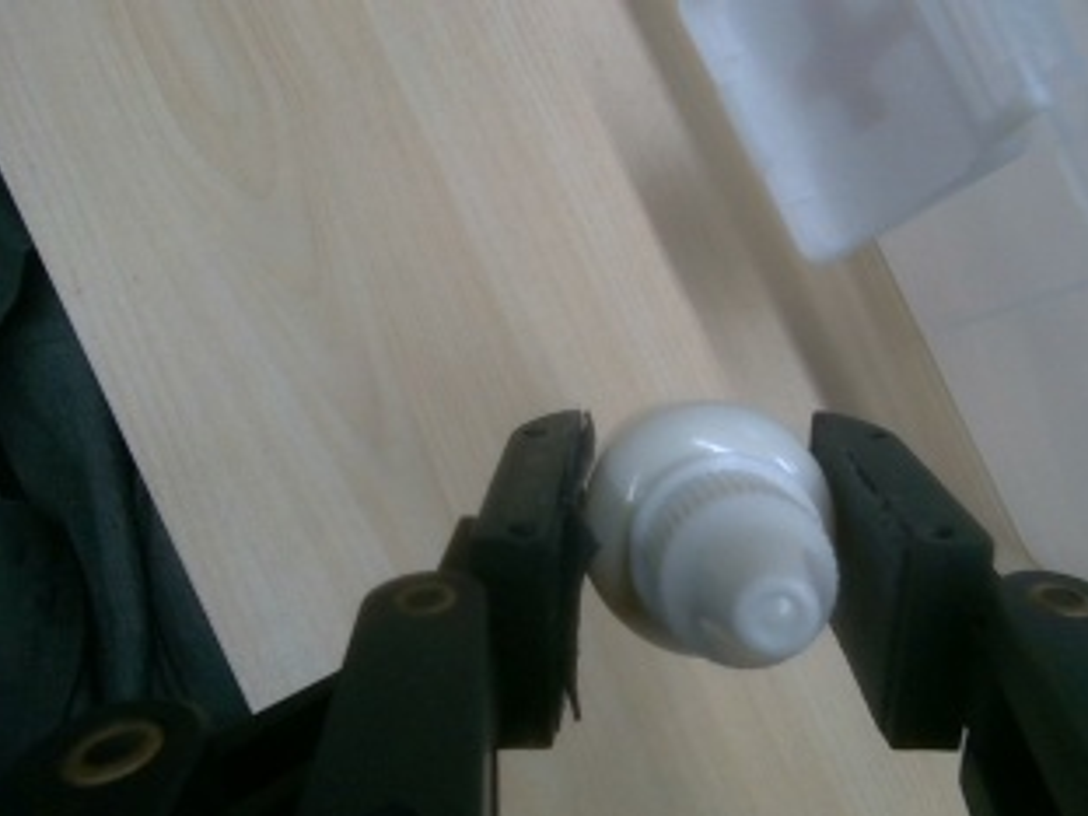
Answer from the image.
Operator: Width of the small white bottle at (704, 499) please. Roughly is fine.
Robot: ~3 centimetres
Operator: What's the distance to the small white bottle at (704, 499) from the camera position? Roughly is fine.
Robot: ~8 centimetres
